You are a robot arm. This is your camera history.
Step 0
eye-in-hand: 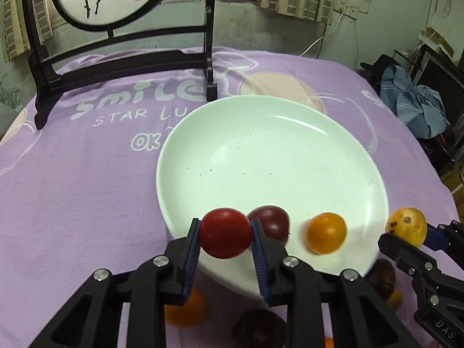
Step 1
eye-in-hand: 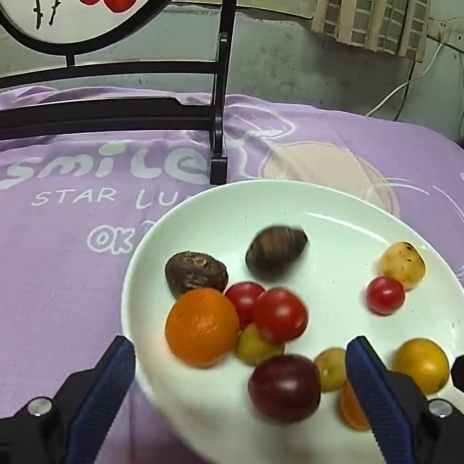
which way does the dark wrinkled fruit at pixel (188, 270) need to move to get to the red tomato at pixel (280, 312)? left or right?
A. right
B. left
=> A
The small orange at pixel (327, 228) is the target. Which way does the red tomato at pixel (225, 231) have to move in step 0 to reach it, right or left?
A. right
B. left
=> A
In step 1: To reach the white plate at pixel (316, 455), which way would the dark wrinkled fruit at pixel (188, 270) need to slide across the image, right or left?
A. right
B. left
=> A
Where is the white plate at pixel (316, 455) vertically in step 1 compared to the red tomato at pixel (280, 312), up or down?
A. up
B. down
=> B
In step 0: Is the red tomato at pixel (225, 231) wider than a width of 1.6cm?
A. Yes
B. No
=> A
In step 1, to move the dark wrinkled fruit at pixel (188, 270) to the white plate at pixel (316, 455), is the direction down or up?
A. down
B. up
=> A
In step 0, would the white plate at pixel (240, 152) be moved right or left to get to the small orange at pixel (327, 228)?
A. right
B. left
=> A
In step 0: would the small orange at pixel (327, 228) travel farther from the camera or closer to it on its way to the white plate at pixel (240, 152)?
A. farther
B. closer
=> A
